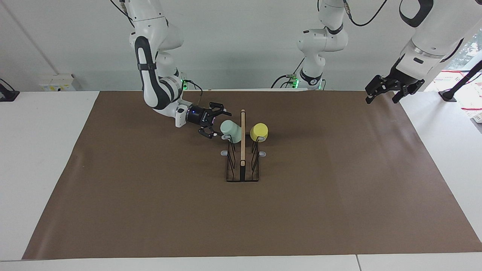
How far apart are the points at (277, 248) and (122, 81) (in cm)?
180.9
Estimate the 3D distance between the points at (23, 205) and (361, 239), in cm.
125.2
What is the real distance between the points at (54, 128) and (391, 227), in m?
1.487
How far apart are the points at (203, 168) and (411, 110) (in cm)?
110.0
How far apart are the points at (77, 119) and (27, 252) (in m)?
0.581
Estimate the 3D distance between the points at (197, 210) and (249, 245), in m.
0.226
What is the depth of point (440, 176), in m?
0.978
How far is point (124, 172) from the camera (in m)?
0.956
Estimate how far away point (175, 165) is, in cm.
98.1
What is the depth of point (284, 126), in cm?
111.4
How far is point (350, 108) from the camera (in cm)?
118.4
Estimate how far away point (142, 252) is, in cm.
78.7
